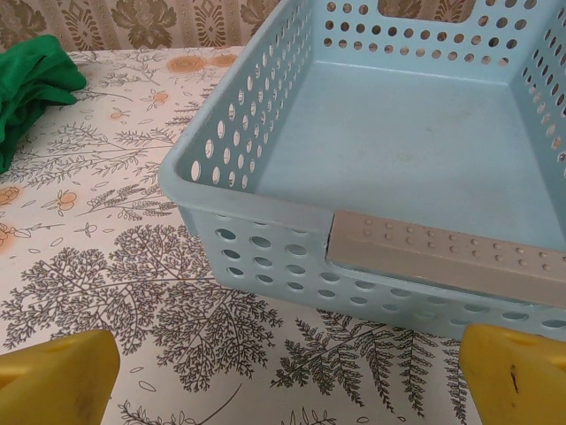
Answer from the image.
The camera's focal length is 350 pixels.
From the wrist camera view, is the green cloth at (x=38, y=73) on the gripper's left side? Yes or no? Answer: yes
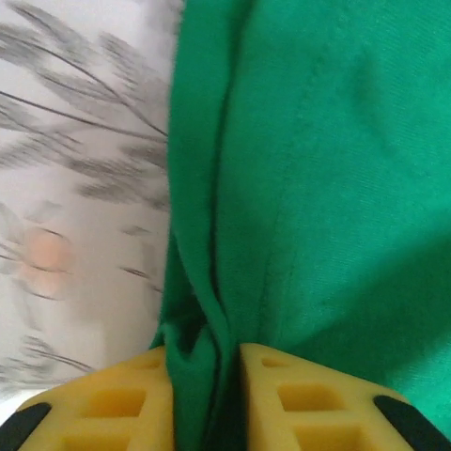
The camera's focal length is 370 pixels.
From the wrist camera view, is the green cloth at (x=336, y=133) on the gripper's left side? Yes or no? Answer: no
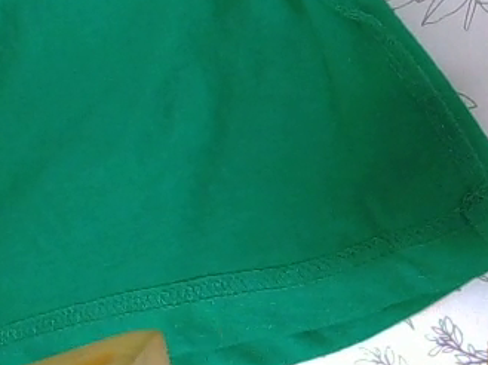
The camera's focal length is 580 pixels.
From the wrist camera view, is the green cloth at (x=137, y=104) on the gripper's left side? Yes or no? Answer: yes
